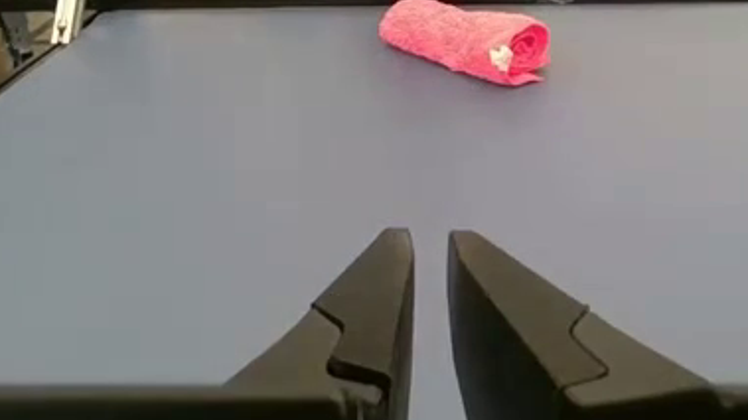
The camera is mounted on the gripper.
What's the camera's distance to the bright pink terry towel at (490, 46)? 53.5 cm.
Should you shift left or right to be lined up with the bright pink terry towel? Right.
